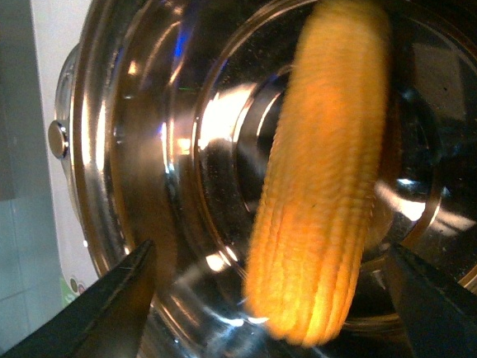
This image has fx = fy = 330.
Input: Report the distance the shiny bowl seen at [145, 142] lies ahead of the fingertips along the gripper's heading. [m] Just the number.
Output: 0.126
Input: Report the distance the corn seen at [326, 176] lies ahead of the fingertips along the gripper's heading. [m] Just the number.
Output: 0.044
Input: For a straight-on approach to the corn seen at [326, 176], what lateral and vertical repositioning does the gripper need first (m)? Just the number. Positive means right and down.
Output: (0.026, -0.002)
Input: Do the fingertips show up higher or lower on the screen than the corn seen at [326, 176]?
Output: lower
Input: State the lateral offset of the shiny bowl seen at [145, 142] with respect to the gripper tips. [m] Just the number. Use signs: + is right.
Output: -0.074
